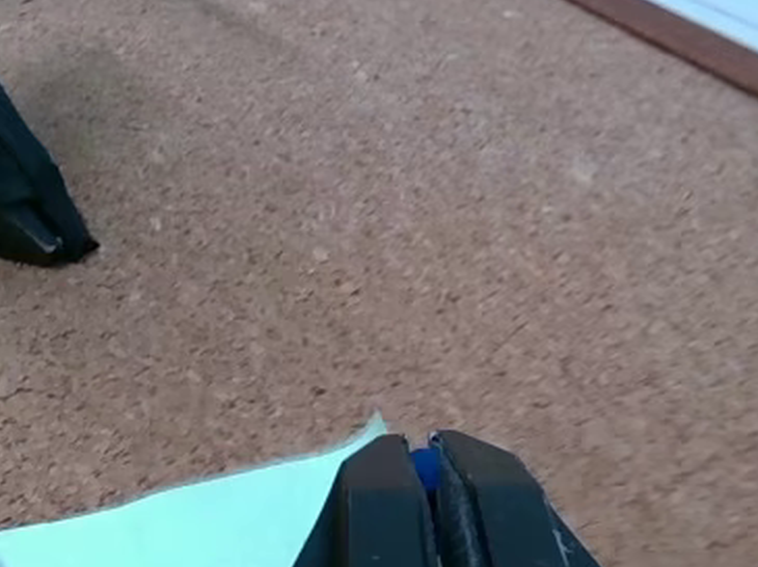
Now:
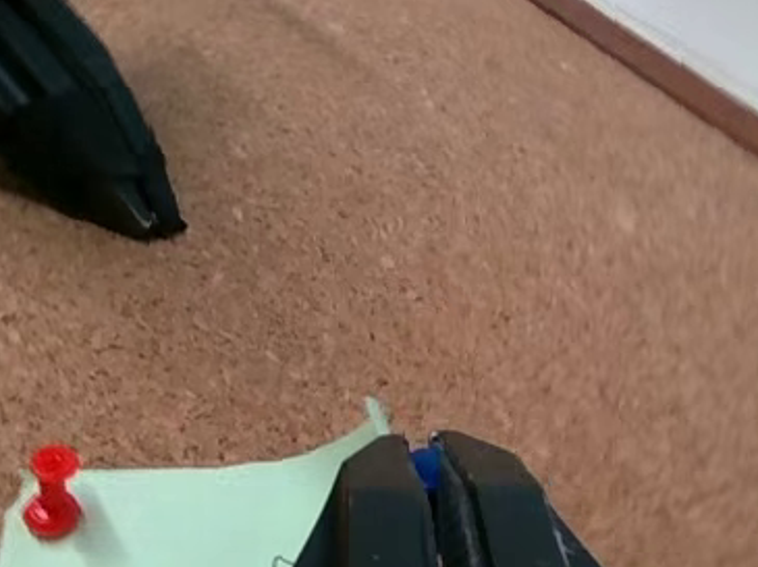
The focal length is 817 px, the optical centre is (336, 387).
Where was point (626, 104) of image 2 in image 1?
[575, 45]
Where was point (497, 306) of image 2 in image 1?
[443, 287]
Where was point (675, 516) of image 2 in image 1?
[657, 501]
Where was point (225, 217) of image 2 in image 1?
[141, 228]
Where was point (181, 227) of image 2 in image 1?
[92, 247]
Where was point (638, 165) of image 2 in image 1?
[593, 109]
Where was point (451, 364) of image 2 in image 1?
[394, 360]
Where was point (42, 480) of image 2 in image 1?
out of view
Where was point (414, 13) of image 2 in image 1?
out of view
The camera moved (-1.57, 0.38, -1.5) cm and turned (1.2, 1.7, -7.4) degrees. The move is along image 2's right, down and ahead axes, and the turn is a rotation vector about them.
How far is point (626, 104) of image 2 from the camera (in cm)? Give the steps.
Match in image 1: (575, 45)
Lens distortion: small
Without the rotation = (575, 45) rotated by (-1.2, -1.7, 7.4) degrees = (587, 99)
Disparity in x = 587 - 626 = -39 px
Pixels from centre = 587 - 336 = 251 px
Depth = (focal length * move right - pixels from centre * move ahead) / disparity = (817 * (-1.57) - 251 * (-1.5)) / (-39) = (-1282.69 - (-376.5)) / (-39) = -906.19 / (-39) = 23.2 cm
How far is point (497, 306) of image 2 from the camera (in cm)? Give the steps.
Match in image 1: (443, 287)
Lens distortion: small
Without the rotation = (443, 287) rotated by (-1.2, -1.7, 7.4) degrees = (429, 318)
Disparity in x = 429 - 497 = -68 px
Pixels from centre = 429 - 336 = 93 px
Depth = (focal length * move right - pixels from centre * move ahead) / disparity = (817 * (-1.57) - 93 * (-1.5)) / (-68) = (-1282.69 - (-139.5)) / (-68) = -1143.19 / (-68) = 16.8 cm
